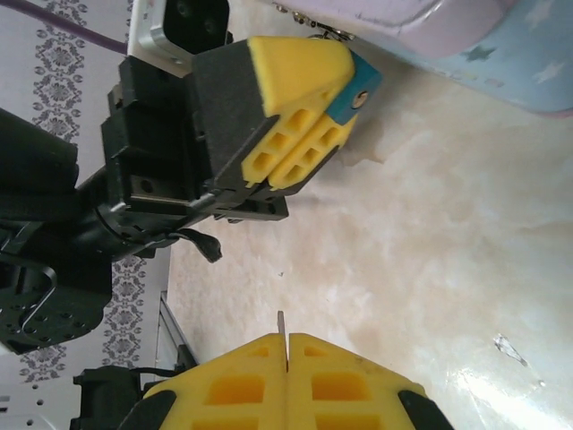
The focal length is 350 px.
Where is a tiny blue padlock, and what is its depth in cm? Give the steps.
Location: (356, 90)
Endpoints: (341, 125), (367, 63)
Span in pixels = sqrt((367 - 341)^2 + (125 - 63)^2) = 67 px
True span ≈ 2.7 cm
Depth = focal length * true span / span in pixels = 350 * 2.7 / 67 = 14.1 cm
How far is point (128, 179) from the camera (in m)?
0.14
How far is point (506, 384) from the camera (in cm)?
13.1
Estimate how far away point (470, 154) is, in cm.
14.9
